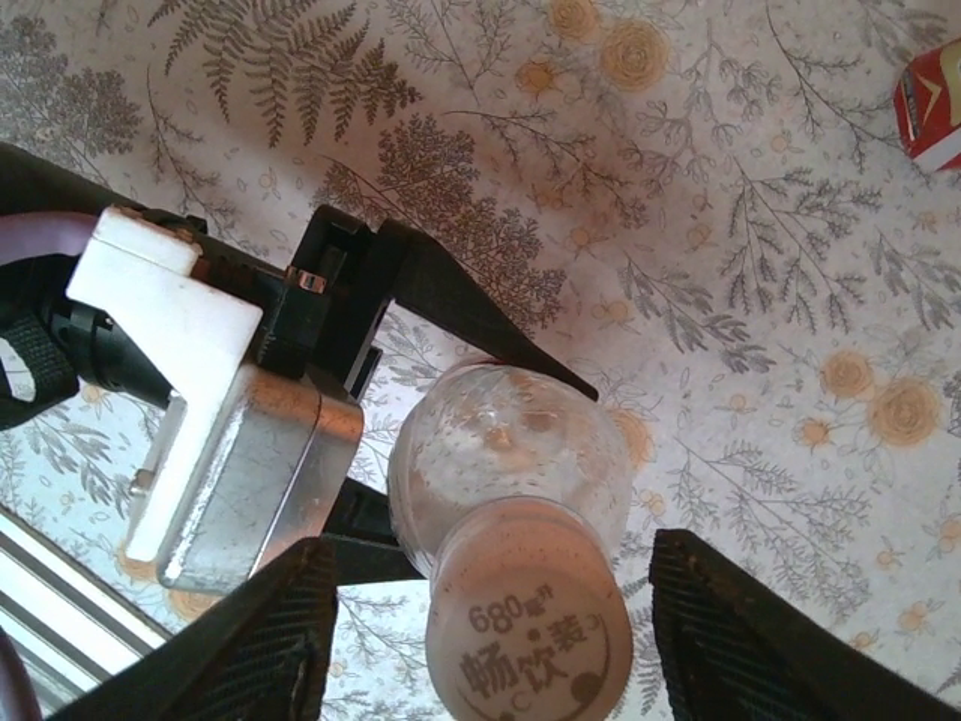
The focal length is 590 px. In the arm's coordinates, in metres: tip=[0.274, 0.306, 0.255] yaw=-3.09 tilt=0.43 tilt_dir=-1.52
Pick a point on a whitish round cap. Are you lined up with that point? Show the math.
Whitish round cap: pixel (529, 622)
Where the gripper would land: (494, 552)
Gap right in the picture ~ 0.005 m
Gap up in the picture ~ -0.010 m
Picture right, in the arm's axes = (cos(yaw), sin(yaw)) = (cos(-3.09), sin(-3.09)) = (-0.999, -0.052)
Picture up, in the arm's axes = (-sin(yaw), cos(yaw)) = (0.052, -0.999)
Move = gap right * picture right + gap up * picture up = 0.005 * (-0.999, -0.052) + (-0.010) * (0.052, -0.999) = (-0.006, 0.010) m
New position = tip + move = (0.274, 0.306) + (-0.006, 0.010) = (0.268, 0.316) m
Length of the move = sqrt((-0.006)**2 + 0.010**2) = 0.012 m
Lined up (within 0.02 m)? 0.012 < 0.02, so yes
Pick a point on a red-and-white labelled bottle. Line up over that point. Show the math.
Red-and-white labelled bottle: pixel (934, 102)
Where the gripper would land: (494, 552)
Gap right in the picture ~ 0.229 m
Gap up in the picture ~ 0.153 m
Picture right, in the arm's axes = (cos(yaw), sin(yaw)) = (cos(-3.09), sin(-3.09)) = (-0.999, -0.052)
Picture up, in the arm's axes = (-sin(yaw), cos(yaw)) = (0.052, -0.999)
Move = gap right * picture right + gap up * picture up = 0.229 * (-0.999, -0.052) + 0.153 * (0.052, -0.999) = (-0.221, -0.165) m
New position = tip + move = (0.274, 0.306) + (-0.221, -0.165) = (0.053, 0.141) m
Length of the move = sqrt((-0.221)**2 + (-0.165)**2) = 0.276 m
Already lined up (within 0.02 m)? 0.276 >= 0.02, so no
